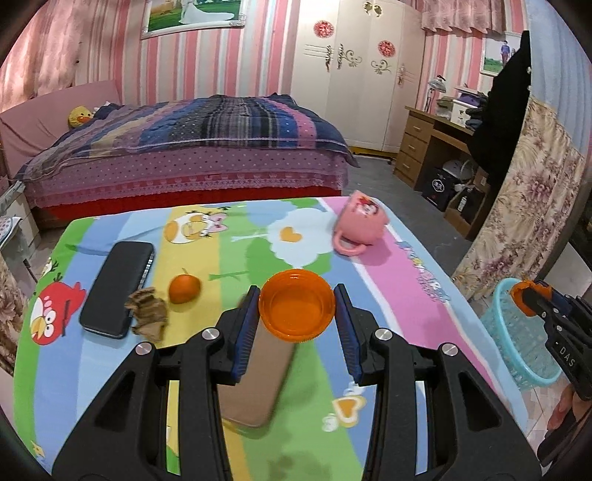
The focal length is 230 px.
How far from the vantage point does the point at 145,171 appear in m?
0.873

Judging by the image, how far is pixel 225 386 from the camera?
0.568 feet

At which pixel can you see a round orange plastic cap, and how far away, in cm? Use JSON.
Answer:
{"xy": [297, 310], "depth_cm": 11.1}

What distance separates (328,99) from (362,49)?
0.744 metres

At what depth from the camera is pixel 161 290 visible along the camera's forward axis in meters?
0.250

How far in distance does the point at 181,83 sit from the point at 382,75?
236.9 centimetres

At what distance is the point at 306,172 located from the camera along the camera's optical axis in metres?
1.065

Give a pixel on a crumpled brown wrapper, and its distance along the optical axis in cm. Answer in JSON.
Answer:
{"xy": [148, 313], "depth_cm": 20.0}

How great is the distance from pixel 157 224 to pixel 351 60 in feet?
8.169

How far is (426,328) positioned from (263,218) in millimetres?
298

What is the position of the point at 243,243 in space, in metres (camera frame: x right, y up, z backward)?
(-0.077, -0.012, -0.334)

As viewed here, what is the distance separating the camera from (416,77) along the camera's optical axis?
78.60 inches

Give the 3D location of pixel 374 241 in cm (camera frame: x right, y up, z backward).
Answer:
(12.5, -1.0, -34.7)

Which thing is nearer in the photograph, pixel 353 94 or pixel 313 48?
pixel 313 48

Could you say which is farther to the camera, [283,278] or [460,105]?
[460,105]

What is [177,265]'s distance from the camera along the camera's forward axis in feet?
0.939

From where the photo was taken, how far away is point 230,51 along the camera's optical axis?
198.5 centimetres

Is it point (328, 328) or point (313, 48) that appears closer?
point (328, 328)

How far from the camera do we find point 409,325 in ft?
0.809
